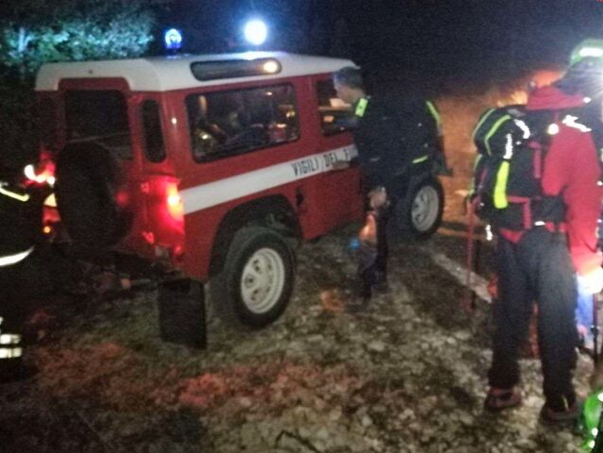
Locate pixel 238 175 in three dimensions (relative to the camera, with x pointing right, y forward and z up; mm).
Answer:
(-484, 4656, 397)

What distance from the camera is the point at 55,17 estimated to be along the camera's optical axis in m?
8.61

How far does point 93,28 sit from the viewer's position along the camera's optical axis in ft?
30.6

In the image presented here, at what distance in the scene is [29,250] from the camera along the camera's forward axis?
15.1ft

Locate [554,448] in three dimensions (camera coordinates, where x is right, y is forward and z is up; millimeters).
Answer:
(1504, 3562, -1319)

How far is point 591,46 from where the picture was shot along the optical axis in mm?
3302

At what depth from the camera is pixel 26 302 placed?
5383 mm

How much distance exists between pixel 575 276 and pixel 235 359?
98.8 inches

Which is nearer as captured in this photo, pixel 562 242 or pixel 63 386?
pixel 562 242

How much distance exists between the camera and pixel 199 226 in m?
4.35

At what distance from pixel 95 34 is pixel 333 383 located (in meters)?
7.36

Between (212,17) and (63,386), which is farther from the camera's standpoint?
(212,17)

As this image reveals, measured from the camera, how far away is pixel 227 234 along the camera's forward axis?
4614 millimetres

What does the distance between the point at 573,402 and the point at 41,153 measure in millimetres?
4399

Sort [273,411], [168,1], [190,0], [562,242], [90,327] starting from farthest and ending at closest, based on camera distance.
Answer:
[190,0]
[168,1]
[90,327]
[273,411]
[562,242]

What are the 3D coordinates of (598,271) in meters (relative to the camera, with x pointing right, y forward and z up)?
(1.72, 3.46, -0.26)

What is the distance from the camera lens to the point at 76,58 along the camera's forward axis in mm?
9105

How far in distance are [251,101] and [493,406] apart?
9.48 ft

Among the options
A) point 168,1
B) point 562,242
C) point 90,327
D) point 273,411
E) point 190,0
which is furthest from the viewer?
point 190,0

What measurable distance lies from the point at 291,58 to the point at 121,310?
272cm

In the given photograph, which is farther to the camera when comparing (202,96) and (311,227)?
(311,227)

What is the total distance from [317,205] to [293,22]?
1454 cm

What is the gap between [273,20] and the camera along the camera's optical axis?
60.3 feet
